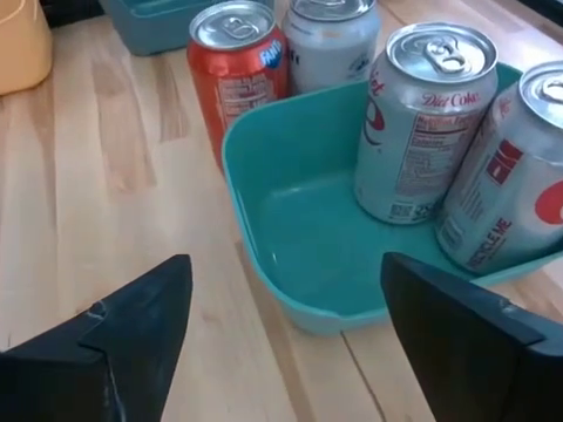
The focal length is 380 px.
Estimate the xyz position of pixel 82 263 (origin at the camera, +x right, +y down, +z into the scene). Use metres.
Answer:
(-0.149, 0.039, 0.278)

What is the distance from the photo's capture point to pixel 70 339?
5.9 cm

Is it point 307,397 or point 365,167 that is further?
point 365,167

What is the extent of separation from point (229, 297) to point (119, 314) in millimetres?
195

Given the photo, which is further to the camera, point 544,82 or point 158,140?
point 158,140

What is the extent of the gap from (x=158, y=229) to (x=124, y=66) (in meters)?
0.238

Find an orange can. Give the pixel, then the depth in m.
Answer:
(236, 70), 0.229 m

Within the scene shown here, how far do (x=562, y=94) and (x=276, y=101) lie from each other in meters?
0.154

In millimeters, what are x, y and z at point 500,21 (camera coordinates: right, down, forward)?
(240, -208, 428)

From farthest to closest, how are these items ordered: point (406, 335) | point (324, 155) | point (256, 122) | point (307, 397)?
point (324, 155) → point (256, 122) → point (307, 397) → point (406, 335)

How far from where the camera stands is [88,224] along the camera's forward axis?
0.299 metres

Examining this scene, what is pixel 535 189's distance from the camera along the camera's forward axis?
18.1 centimetres

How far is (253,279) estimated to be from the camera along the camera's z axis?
26.5cm

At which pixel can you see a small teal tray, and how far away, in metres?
[310,252], 0.270 metres

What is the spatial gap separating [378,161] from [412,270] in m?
0.152

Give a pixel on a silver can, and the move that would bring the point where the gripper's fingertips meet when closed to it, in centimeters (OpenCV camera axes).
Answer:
(332, 41), offset (2.6, -12.2, 12.5)

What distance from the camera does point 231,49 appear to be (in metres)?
0.222

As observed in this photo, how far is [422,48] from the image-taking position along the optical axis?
0.650ft

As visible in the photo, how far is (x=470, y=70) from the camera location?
0.187 meters

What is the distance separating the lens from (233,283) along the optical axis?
264mm
